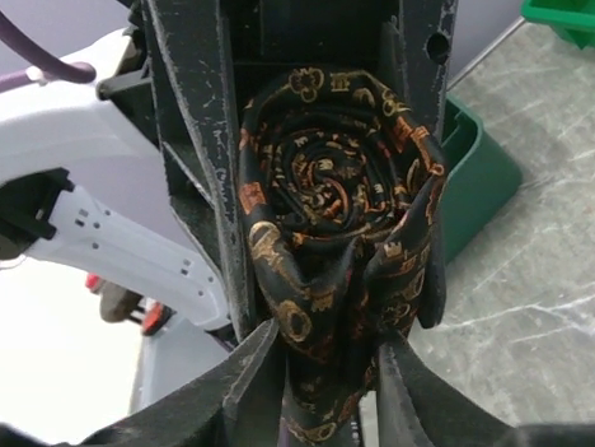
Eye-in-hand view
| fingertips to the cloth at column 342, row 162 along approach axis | 3 cm |
